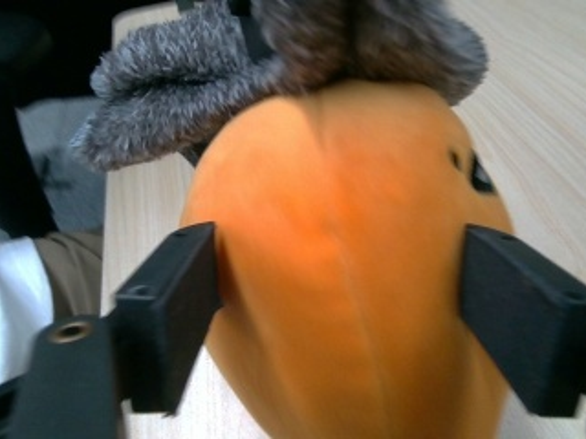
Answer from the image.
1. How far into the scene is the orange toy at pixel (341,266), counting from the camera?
8.0cm
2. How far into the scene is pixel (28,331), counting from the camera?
29.5cm
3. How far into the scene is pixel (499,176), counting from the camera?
25.6cm
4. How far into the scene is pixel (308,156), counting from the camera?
8.7cm
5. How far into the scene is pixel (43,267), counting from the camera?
33.3cm
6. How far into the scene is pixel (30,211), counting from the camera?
49.7cm
